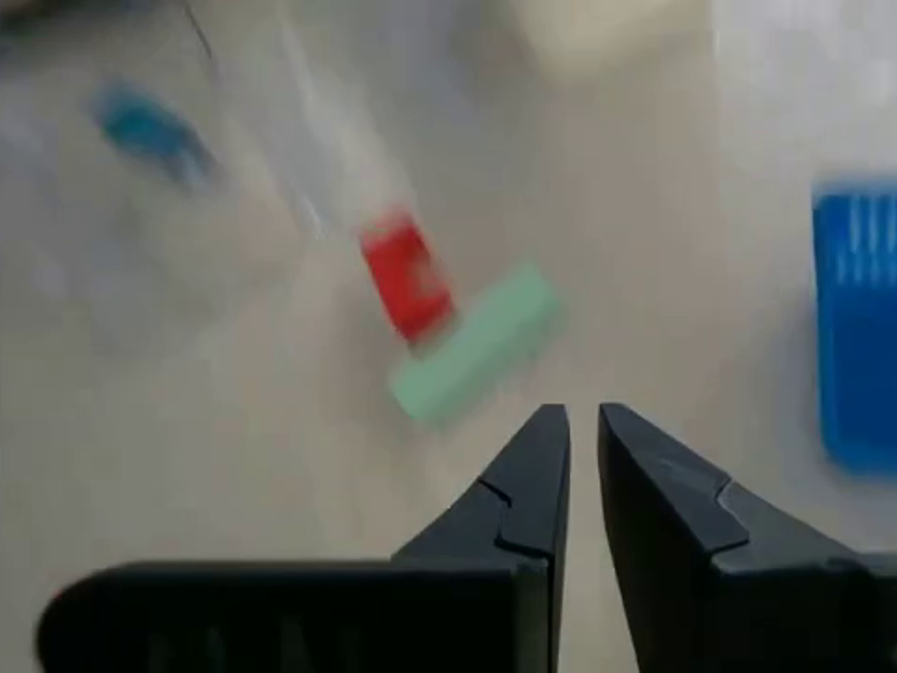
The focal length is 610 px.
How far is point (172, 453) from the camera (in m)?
0.30
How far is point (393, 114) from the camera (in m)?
0.38
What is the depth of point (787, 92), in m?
0.33
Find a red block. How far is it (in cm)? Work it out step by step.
Pixel: (413, 288)
Endpoints: (378, 291), (434, 262)
Size in pixels = sqrt((434 - 378)^2 + (291 - 262)^2) = 63 px
Physical size ≈ 3.3 cm
Distance from the camera = focal length * physical size / size in pixels = 610 * 3.3 / 63 = 32.0 cm
